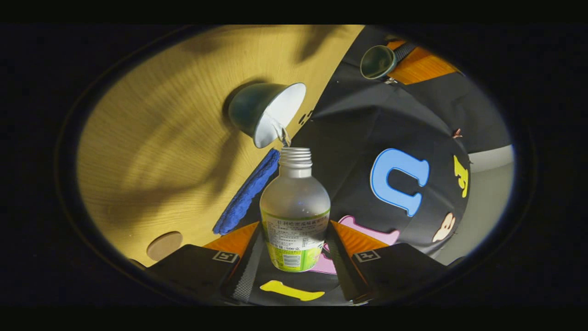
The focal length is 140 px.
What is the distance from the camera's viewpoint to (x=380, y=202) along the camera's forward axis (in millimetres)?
464

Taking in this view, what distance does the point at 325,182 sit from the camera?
51.4cm

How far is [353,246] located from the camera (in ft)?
0.286

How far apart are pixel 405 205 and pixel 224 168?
67.2cm

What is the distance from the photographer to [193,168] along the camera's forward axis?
129 mm

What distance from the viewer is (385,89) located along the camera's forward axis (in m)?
0.386

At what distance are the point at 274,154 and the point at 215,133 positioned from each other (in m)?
0.241

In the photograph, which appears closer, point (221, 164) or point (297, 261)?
point (297, 261)

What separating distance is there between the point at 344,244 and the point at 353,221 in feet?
1.384

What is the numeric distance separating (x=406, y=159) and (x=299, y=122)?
52.6 cm

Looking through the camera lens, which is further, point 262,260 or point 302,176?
point 262,260

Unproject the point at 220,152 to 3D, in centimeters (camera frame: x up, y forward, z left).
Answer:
(3.8, 16.8, 10.1)

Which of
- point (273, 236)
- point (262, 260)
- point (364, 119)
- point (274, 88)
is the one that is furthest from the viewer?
point (364, 119)

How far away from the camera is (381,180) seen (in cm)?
48.2

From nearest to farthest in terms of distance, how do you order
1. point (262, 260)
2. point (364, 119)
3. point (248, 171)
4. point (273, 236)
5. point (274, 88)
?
1. point (274, 88)
2. point (273, 236)
3. point (248, 171)
4. point (262, 260)
5. point (364, 119)

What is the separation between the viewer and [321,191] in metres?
0.120

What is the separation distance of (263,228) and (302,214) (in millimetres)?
52

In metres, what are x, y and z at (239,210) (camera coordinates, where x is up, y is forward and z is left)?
(-0.101, 0.337, 0.146)

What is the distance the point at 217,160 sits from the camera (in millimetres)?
170

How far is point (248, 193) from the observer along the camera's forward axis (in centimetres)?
34.5

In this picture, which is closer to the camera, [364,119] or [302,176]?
[302,176]

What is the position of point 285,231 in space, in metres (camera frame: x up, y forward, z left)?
(-0.052, 0.110, 0.008)

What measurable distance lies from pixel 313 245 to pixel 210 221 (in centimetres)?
24.8
